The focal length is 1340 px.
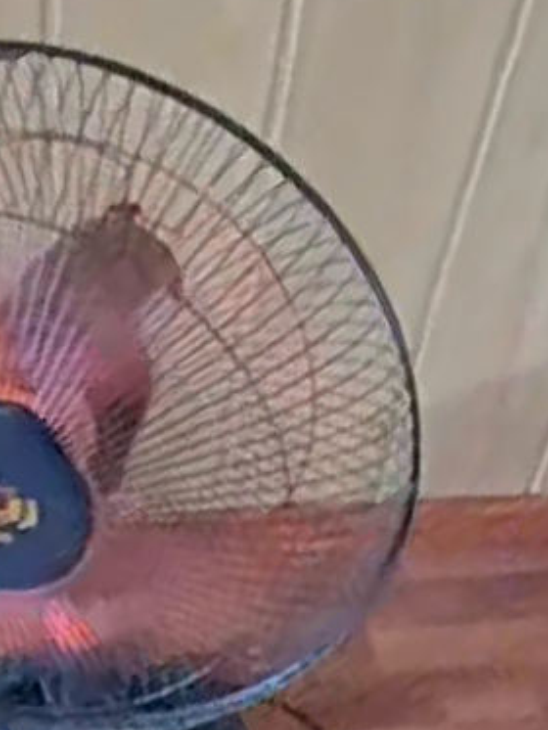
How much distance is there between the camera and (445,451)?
4.904ft

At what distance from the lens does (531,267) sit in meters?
1.326

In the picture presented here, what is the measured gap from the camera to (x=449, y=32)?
3.701 ft

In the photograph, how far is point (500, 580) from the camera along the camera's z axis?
159.5cm

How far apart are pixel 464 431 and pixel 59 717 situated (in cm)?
53.4

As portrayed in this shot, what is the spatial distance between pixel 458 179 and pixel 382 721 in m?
0.615

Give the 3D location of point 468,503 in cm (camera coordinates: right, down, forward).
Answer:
(22.8, 16.5, 159.1)

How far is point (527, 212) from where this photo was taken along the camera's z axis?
4.189 ft

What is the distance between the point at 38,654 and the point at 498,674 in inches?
22.04

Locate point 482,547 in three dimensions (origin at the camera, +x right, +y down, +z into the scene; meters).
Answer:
(0.246, 0.216, 1.598)

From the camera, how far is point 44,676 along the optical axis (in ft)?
4.212

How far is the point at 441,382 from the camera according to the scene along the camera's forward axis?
1401mm

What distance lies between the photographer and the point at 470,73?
3.800 ft

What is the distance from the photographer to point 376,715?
1.489 meters

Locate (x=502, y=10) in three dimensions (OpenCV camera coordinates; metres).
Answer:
(0.180, -0.280, 1.118)
